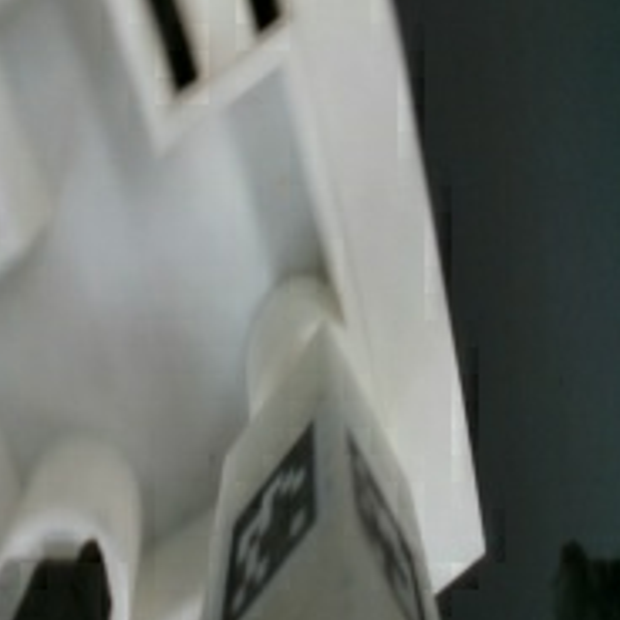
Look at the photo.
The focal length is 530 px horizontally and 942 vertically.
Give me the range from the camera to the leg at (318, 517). ~8.1 cm
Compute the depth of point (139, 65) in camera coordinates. ~11.4 cm
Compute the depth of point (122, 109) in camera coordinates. ~13.8 cm
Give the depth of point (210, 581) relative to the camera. ~9.7 cm
